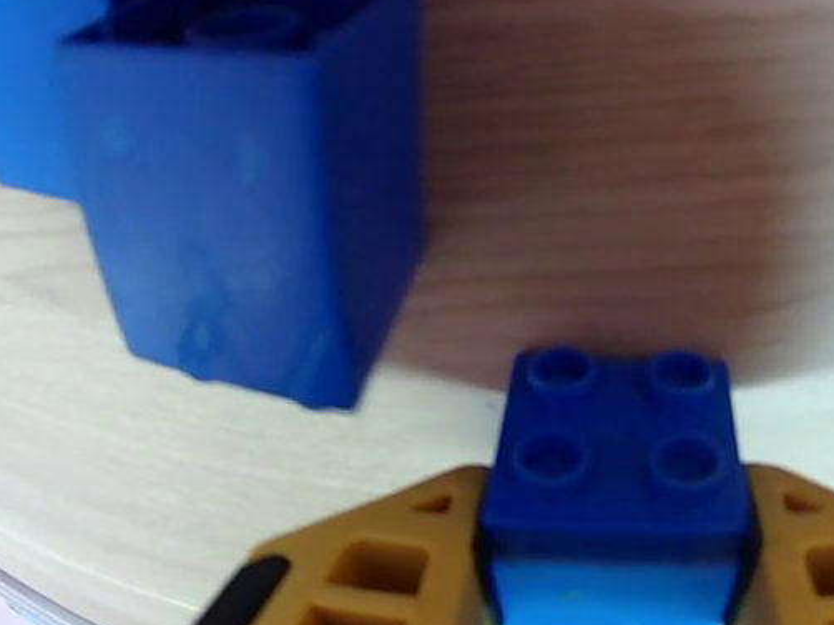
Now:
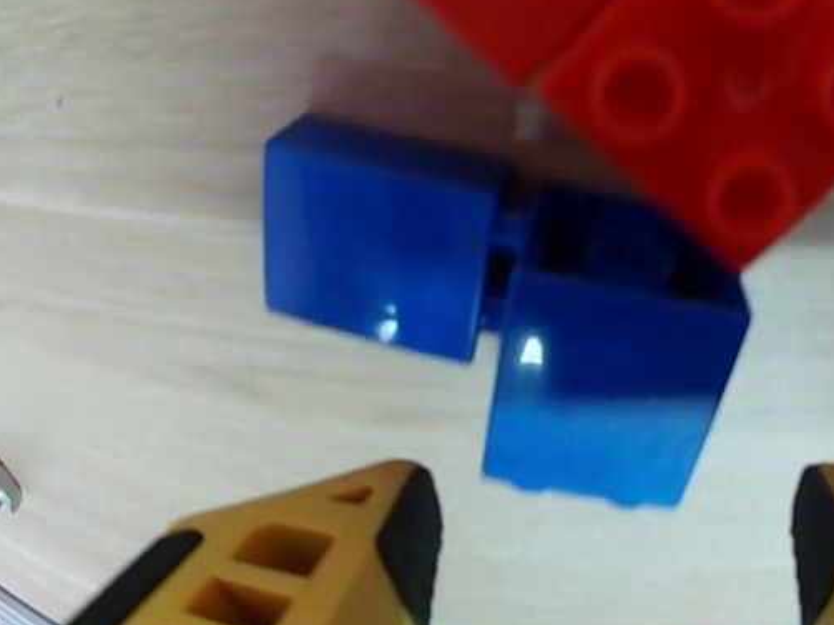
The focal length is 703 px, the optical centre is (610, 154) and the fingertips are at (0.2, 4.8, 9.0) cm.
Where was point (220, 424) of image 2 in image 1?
[47, 340]
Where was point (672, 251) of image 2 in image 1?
[296, 11]
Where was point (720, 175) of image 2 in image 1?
out of view
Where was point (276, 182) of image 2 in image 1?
out of view
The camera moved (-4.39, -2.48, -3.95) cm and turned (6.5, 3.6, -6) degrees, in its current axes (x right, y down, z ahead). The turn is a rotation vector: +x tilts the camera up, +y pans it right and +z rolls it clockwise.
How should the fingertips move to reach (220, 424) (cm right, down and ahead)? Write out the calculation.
Same point in image 1: (47, 340)
Lens distortion: too large to triangulate
Depth ~ 13.7 cm
Right of the camera ~ -9.3 cm
Down from the camera ~ 6.4 cm
From the fingertips = (right, down, depth) - fingertips = (-9.3, 6.4, 13.7) - (0.2, 4.8, 9.0) = (-9.5, 1.6, 4.7) cm
Would closing now pinch that exact spot? no
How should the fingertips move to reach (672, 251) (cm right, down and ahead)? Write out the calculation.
Same point in image 1: (296, 11)
Lens distortion: small
Corrected for the turn = (296, 11) rotated by (-6.5, -3.6, 6) degrees = (261, 55)
Disparity in x = 261 - 672 = -411 px
Pixels from centre = 261 - 610 = -349 px
Depth = (focal length * move right - pixels from centre * move ahead) / disparity = (703 * (-4.39) - (-349) * (-3.95)) / (-411) = (-3086.17 - 1378.55) / (-411) = -4464.72 / (-411) = 10.9 cm
Right of the camera = (x - centre x) * depth / focal length = (672 - 610) * 10.9 / 703 = 1.0 cm
Down from the camera = (y - centre y) * depth / focal length = (251 - 154) * 10.9 / 703 = 1.5 cm
From the fingertips = (right, down, depth) - fingertips = (1.0, 1.5, 10.9) - (0.2, 4.8, 9.0) = (0.8, -3.3, 1.9) cm
Would closing now pinch that exact spot? no
